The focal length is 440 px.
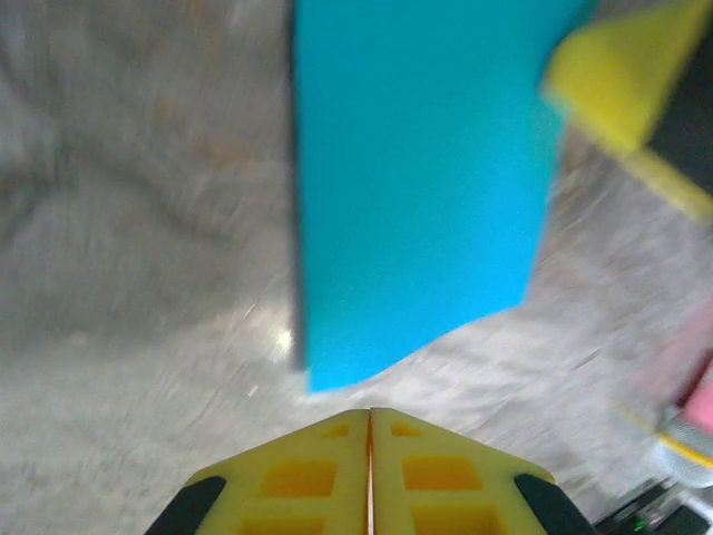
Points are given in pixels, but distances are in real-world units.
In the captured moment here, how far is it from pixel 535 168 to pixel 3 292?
14.6 cm

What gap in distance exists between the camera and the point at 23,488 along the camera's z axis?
96 mm

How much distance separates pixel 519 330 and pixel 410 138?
0.349 feet

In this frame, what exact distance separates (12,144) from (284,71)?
0.050 meters

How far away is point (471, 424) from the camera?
194 mm

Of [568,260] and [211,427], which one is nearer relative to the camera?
[211,427]

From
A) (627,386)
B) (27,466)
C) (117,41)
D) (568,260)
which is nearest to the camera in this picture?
(117,41)

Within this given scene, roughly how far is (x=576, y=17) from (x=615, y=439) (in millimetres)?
312

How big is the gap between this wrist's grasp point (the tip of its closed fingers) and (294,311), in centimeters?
3.8

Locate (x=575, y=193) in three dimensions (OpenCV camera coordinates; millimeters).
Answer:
(81, -29, 166)

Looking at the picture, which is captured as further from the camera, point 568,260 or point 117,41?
point 568,260

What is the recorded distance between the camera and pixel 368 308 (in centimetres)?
13.0

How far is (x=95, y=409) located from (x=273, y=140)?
0.237ft

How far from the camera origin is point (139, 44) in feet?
0.247

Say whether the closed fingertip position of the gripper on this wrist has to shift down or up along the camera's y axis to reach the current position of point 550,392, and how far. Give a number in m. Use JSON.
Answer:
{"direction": "down", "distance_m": 0.030}

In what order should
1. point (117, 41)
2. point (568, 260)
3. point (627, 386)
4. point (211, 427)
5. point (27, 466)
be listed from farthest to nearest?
point (627, 386)
point (568, 260)
point (211, 427)
point (27, 466)
point (117, 41)

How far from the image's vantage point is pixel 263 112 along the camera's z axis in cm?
9.1

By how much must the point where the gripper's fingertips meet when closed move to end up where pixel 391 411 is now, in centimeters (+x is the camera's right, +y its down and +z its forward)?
(0.4, -0.7, -0.7)

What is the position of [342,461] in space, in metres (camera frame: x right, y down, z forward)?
(-0.003, 0.030, 0.068)

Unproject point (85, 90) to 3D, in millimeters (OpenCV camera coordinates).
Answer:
(-47, -30, 74)

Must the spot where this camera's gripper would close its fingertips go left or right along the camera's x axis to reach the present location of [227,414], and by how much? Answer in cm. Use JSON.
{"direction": "left", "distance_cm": 3.8}

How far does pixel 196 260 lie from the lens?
0.096m

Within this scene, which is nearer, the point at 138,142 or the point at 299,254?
the point at 138,142

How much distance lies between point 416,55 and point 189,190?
62 millimetres

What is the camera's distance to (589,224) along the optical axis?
0.181 metres

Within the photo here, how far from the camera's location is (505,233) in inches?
5.95

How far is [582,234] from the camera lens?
0.181 meters
